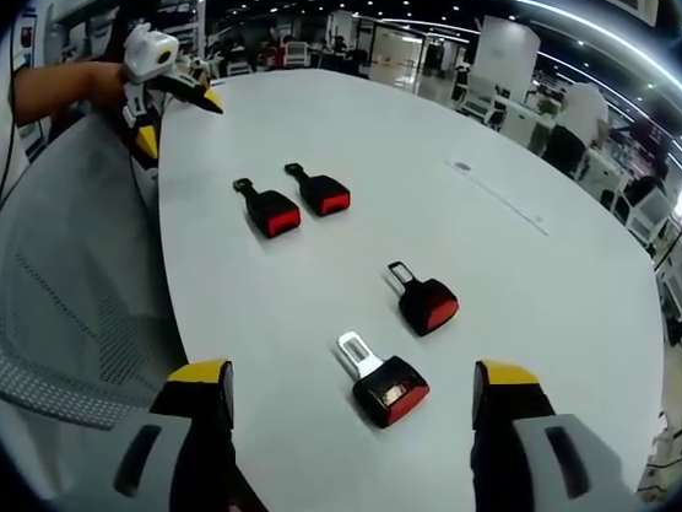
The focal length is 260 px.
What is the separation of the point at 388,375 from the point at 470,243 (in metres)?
0.271

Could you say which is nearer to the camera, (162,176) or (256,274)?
(256,274)

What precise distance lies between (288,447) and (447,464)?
0.137 m

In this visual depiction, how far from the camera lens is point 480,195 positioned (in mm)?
508

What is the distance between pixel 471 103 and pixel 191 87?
14.688 ft

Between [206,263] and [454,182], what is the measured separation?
20.36 inches

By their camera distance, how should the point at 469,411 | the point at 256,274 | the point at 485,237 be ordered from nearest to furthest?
1. the point at 469,411
2. the point at 256,274
3. the point at 485,237

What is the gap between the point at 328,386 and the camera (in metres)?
0.208

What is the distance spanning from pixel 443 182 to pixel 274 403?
20.46 inches

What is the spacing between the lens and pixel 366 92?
3.325 ft

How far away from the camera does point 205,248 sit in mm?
304

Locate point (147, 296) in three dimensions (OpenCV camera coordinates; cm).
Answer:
(-23.3, 4.9, 24.9)

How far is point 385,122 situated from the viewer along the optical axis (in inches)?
30.07

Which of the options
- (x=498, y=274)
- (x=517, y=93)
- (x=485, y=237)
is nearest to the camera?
(x=498, y=274)

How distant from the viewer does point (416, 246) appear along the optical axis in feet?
1.160

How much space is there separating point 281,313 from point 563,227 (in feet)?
2.286

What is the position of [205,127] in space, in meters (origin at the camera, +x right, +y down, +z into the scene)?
(-0.403, -0.383, 0.631)

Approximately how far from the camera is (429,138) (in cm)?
73.1

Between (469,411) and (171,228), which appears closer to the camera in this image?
(469,411)

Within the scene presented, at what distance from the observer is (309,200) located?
0.373 metres

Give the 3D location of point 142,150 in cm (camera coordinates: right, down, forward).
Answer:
(-29.4, -15.7, 28.0)

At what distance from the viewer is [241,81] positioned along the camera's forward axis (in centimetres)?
115.8

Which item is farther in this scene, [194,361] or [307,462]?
[194,361]
